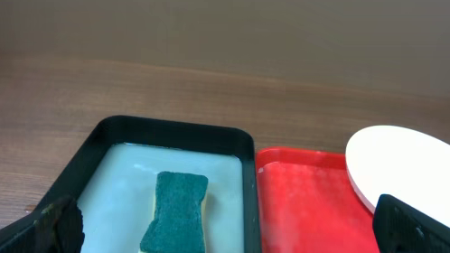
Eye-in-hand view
<question>Moving the white plate at x=403, y=164 the greatest distance sideways to touch a side border, which border, left or right, would it touch?</question>
<answer>left</answer>
<question>Would the NumPy slice img[:, img.shape[1] // 2:] include the part of the white plate at x=403, y=164?</question>
<answer>yes</answer>
